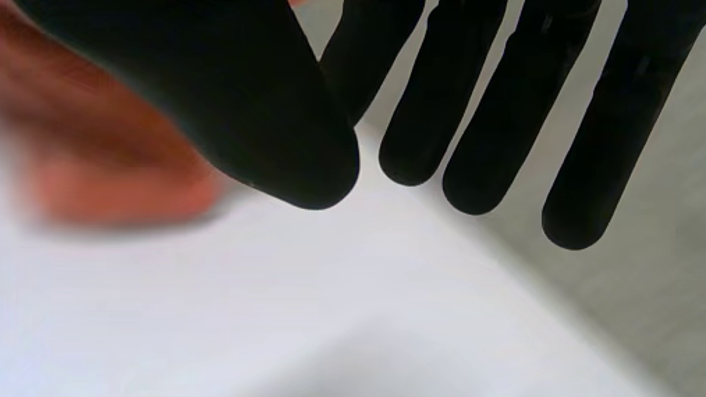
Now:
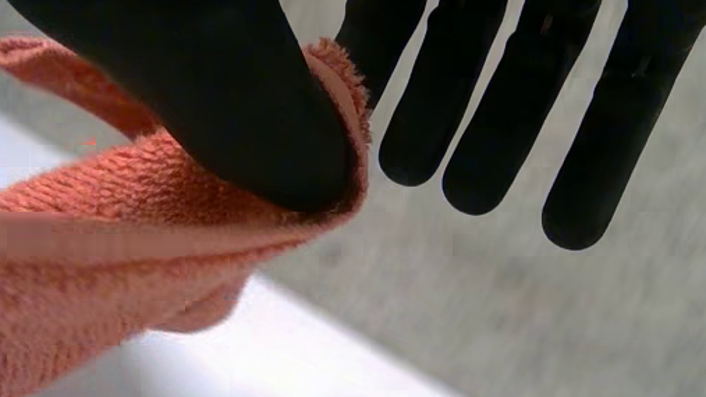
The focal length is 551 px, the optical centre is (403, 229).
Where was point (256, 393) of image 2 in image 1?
[478, 331]
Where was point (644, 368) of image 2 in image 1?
out of view
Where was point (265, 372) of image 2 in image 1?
[484, 314]
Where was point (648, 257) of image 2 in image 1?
out of view
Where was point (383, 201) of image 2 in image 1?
hidden
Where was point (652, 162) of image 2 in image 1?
out of view
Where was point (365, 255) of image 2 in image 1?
hidden
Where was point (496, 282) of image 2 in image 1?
out of view
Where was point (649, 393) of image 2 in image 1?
out of view
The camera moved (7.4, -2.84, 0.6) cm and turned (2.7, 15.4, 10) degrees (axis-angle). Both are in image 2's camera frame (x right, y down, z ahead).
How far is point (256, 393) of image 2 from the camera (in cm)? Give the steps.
Match in image 1: (478, 331)
Lens distortion: small
Without the rotation = (478, 331) rotated by (-2.7, -15.4, -10) degrees = (349, 356)
Shift in x = 349 − 256 = 93 px
Pixels from centre = 349 − 403 = -54 px
Depth = (focal length × move right − pixels from centre × move ahead) ÷ shift = (551 × 7.4 − (-54) × 0.6) ÷ 93 = (4077.4 − (-32.4)) ÷ 93 = 4109.8 ÷ 93 = 44.2 cm
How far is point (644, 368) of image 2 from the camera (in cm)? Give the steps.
Match in image 1: out of view, so can't triangulate
Depth ≈ 57.2 cm
